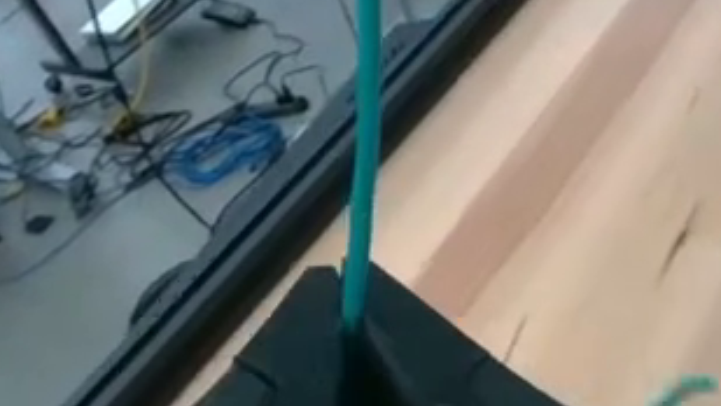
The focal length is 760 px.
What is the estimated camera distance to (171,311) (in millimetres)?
270

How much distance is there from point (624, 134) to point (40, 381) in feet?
5.154

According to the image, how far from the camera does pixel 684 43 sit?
29.8 centimetres

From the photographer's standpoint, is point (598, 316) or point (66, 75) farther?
point (66, 75)

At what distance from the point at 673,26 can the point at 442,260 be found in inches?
5.46

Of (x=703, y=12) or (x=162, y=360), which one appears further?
(x=703, y=12)

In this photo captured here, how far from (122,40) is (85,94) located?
294 millimetres

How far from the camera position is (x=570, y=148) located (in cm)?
27.9

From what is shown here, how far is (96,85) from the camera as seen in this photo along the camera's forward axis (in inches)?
105.45

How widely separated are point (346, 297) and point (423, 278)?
0.171m

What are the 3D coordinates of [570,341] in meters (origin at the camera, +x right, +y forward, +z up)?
(0.057, 0.219, -0.038)

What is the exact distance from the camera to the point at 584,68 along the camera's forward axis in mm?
311

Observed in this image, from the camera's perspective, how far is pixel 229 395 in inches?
2.59

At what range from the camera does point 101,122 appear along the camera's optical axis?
2473 millimetres

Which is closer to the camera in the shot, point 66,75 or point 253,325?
point 253,325

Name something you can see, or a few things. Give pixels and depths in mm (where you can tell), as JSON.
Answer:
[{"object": "teal-green cord", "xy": [367, 66]}, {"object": "table", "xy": [645, 183], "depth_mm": 253}]

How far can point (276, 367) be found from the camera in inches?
2.80

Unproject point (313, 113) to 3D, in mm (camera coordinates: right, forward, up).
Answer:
(-124, 1934, 231)
